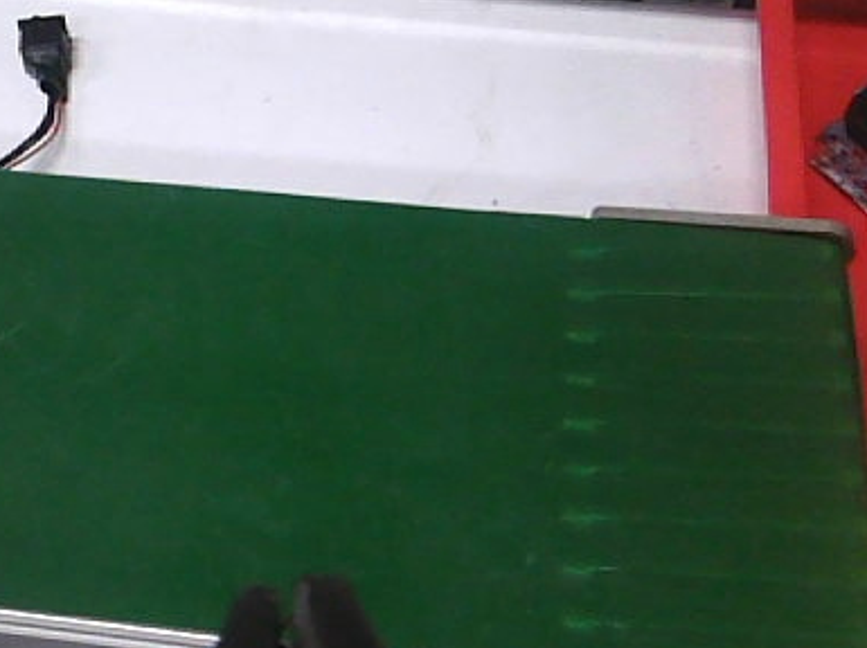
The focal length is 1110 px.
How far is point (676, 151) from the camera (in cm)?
44.8
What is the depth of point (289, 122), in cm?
46.9
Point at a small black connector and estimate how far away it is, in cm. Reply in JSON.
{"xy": [46, 43], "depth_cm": 47.9}
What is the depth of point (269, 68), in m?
0.485
